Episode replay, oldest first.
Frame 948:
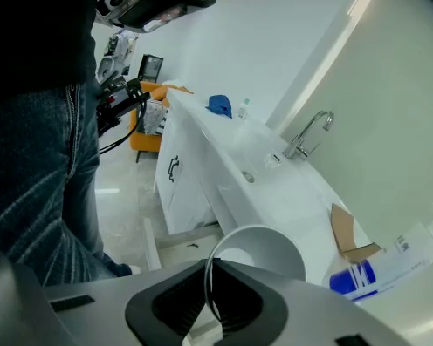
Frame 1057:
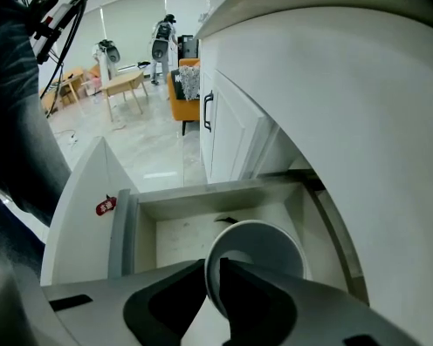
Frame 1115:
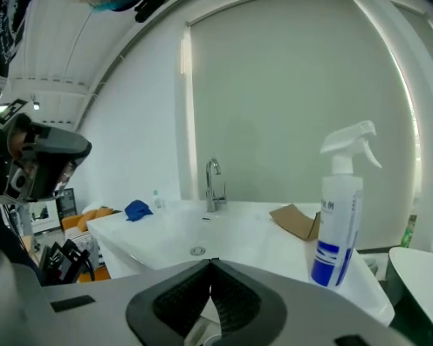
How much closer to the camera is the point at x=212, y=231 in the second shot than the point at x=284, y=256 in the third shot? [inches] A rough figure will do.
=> 3 in
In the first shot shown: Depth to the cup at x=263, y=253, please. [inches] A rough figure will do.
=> roughly 4 in
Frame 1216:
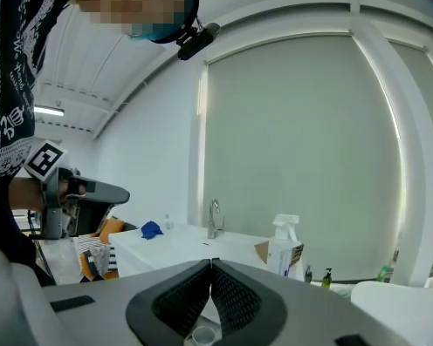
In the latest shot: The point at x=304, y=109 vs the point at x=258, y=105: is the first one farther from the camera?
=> no
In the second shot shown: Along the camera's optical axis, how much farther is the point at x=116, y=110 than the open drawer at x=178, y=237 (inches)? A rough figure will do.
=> roughly 56 in
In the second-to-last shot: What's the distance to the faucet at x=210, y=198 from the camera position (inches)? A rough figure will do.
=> roughly 25 in
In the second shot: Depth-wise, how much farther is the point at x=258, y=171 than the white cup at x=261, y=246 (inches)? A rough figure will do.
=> roughly 3 in
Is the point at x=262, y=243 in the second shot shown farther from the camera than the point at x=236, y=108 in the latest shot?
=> no
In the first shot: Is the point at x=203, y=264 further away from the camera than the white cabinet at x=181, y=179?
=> no
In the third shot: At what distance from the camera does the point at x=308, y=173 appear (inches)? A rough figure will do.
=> roughly 26 in
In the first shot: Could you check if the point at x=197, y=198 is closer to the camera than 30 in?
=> yes
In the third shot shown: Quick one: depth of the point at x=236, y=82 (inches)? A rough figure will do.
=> roughly 32 in
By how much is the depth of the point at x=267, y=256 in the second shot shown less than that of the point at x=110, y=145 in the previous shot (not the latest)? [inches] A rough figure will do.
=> 49 in
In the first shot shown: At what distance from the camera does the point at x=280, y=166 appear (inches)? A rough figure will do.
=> roughly 20 in
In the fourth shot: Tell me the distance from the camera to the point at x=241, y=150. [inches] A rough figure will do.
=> roughly 40 in
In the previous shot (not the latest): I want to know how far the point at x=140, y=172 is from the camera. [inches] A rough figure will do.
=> roughly 40 in
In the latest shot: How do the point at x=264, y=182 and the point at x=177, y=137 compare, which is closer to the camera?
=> the point at x=264, y=182
